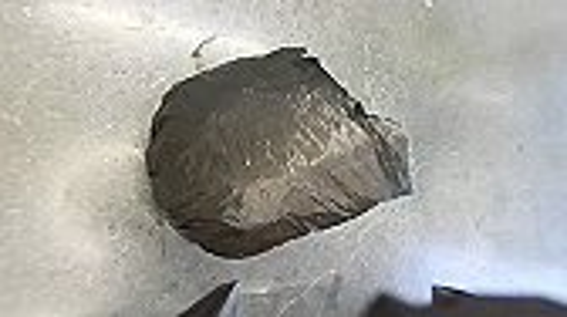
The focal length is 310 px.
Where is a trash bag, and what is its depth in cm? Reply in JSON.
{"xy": [275, 160], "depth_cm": 33.8}
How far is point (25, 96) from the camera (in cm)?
44.8
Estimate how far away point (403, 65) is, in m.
0.810
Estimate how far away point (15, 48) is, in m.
0.447
